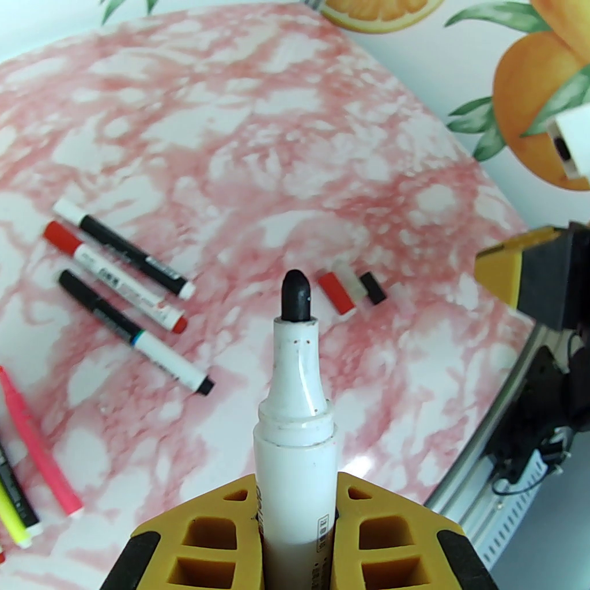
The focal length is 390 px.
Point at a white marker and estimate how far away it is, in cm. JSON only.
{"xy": [295, 435], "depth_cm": 5.8}
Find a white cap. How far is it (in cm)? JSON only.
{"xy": [64, 207], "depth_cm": 27.5}
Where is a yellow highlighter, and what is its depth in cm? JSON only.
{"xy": [0, 500], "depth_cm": 17.3}
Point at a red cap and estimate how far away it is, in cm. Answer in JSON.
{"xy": [56, 234], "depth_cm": 26.4}
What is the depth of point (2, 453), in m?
0.190
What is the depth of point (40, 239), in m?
0.269
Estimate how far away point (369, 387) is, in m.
0.330
